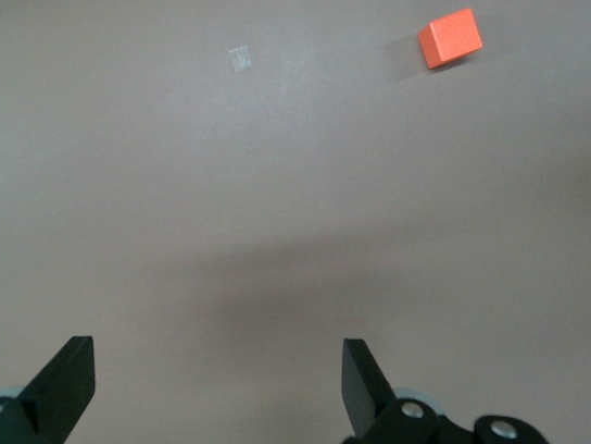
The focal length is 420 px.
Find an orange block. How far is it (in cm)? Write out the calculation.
Position in the image: (450, 38)
Opposite edges: (442, 18), (457, 57)
Span in the image = sqrt((457 - 442)^2 + (57 - 18)^2) = 42 px
Physical span: about 5.0 cm
Distance from the camera = focal length * physical span / span in the image = 420 * 5.0 / 42 = 50.0 cm
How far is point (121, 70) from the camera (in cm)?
57.2
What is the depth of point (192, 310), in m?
0.60
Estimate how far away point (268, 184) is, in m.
0.57
